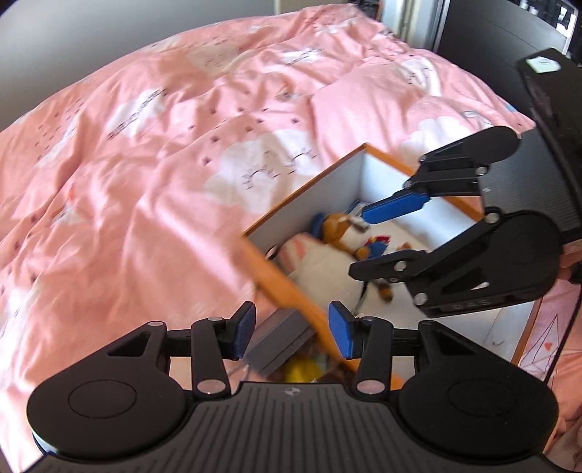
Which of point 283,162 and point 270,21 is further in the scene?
point 270,21

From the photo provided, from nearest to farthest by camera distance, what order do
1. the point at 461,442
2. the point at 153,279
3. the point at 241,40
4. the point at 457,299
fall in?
the point at 461,442 → the point at 457,299 → the point at 153,279 → the point at 241,40

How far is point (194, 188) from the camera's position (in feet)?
1.25

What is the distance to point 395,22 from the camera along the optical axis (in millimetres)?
2176

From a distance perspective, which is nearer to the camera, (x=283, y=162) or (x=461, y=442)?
(x=461, y=442)

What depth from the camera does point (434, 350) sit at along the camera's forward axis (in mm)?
71

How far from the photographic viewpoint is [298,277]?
11.68 inches

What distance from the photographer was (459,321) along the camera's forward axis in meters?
0.29

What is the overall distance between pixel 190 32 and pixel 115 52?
0.86 meters

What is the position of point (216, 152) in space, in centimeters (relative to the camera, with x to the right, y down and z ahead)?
(-12.4, -14.7, 41.4)

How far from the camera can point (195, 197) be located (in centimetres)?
37.5

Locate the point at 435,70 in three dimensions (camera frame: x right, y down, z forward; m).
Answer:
(0.399, -0.483, 0.567)

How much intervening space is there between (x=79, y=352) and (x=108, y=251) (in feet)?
0.52

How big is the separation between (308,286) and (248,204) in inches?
6.45

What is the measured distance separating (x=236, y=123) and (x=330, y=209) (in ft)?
0.83

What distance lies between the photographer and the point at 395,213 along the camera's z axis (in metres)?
0.20

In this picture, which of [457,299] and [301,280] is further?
[301,280]

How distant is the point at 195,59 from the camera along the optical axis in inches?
24.42

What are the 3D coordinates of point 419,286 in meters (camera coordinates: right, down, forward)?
(0.068, 0.023, 0.134)

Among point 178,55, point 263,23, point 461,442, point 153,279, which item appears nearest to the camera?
point 461,442

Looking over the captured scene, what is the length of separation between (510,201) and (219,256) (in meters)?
0.31

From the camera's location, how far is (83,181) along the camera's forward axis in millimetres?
402

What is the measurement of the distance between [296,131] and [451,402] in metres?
0.49
